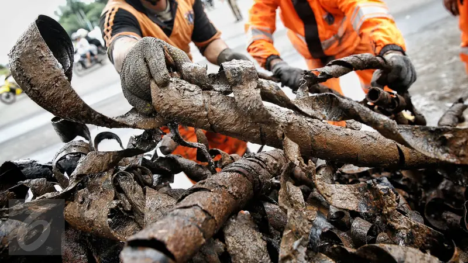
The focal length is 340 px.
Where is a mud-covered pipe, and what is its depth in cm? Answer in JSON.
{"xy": [285, 121], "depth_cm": 52.3}
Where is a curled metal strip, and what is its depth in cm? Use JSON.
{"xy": [54, 77], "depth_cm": 49.2}
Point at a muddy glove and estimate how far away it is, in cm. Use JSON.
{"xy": [143, 73], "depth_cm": 53.5}
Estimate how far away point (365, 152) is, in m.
0.55
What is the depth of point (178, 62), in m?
0.58
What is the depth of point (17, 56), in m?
0.48
